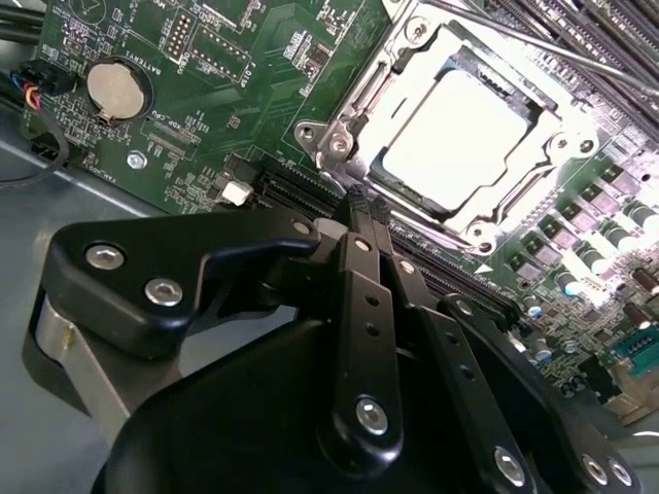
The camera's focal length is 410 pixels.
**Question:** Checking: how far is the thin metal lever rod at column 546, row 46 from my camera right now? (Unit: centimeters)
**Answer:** 13.8 cm.

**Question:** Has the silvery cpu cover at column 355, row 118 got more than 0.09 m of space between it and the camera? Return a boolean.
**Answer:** True

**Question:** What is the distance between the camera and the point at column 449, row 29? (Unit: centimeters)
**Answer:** 13.3 cm.

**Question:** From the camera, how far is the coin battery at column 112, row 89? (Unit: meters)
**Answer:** 0.144 m.

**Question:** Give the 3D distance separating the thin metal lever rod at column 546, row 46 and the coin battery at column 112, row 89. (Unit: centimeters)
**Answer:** 15.2 cm.

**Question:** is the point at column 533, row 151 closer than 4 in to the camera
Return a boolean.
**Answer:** False

